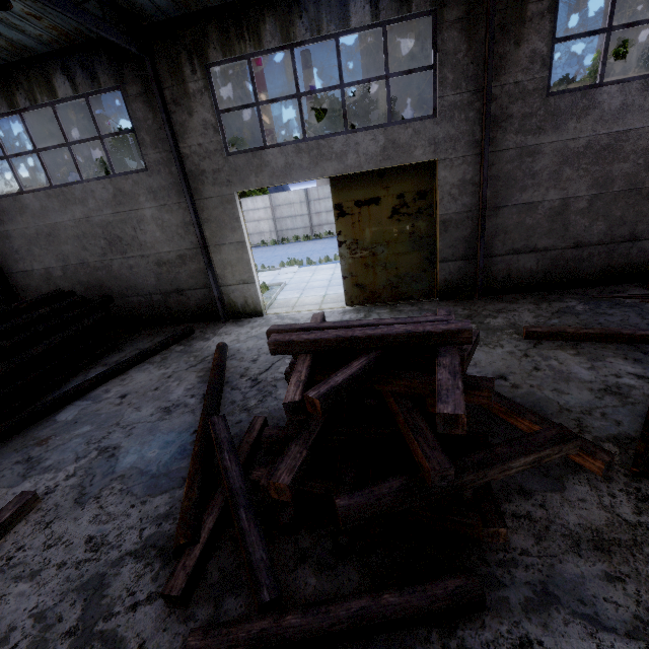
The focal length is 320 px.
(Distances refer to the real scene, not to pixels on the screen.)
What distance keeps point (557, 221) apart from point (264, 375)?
336 inches

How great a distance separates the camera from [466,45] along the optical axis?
7336 mm

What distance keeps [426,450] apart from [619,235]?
9307 millimetres

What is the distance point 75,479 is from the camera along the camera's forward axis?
5219 mm

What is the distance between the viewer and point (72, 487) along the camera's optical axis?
16.6 ft

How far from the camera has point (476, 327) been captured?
26.1ft

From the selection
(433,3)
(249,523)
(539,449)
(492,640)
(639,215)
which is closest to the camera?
(492,640)

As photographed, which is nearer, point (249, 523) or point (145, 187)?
point (249, 523)

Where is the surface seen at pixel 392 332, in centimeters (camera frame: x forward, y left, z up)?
(412, -87, -10)

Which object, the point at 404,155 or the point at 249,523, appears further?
the point at 404,155

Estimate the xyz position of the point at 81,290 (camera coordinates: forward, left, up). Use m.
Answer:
(11.30, 8.46, 1.18)

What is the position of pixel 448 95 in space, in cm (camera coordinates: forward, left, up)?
(776, -297, 547)

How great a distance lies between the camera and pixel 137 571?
3727 millimetres

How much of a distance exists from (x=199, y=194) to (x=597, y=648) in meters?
11.0

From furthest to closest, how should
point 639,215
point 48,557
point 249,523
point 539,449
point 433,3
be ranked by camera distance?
1. point 639,215
2. point 433,3
3. point 48,557
4. point 249,523
5. point 539,449

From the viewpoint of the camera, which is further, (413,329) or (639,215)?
(639,215)

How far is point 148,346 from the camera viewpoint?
32.6ft

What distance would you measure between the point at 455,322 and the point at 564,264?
724 centimetres

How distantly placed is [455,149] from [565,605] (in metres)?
8.79

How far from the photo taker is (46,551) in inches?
163

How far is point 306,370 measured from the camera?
4.09 meters

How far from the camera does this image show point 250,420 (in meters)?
5.93

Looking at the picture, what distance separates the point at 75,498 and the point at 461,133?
35.1 feet
